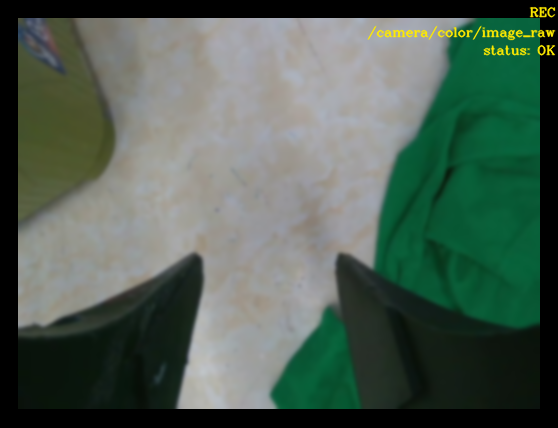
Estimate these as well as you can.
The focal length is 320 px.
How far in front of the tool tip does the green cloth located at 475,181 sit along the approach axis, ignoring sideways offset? 8.4 cm
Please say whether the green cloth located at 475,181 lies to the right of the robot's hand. yep
